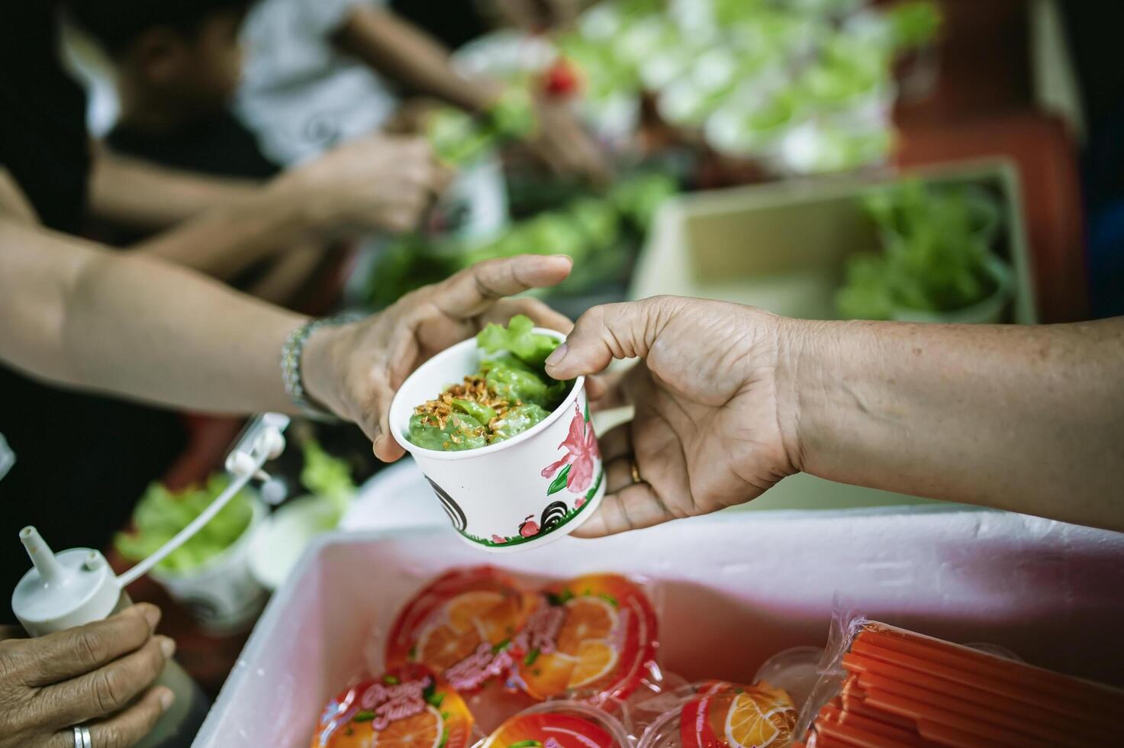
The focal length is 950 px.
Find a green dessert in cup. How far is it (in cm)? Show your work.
Pixel: (492, 393)
Edges: (425, 448), (558, 341)
Span in the image = sqrt((558 - 425)^2 + (448 - 341)^2) = 171 px
True span: about 7.8 cm
Depth = focal length * true span / span in the image = 950 * 7.8 / 171 = 43.3 cm
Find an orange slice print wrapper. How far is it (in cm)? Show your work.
Pixel: (461, 627)
Edges: (387, 660), (529, 595)
Span in the image = sqrt((529 - 387)^2 + (660 - 595)^2) = 156 px
True span: about 7.9 cm
Depth = focal length * true span / span in the image = 950 * 7.9 / 156 = 48.1 cm
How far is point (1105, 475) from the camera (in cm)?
38.4
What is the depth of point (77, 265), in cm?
64.2
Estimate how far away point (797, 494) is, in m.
0.588
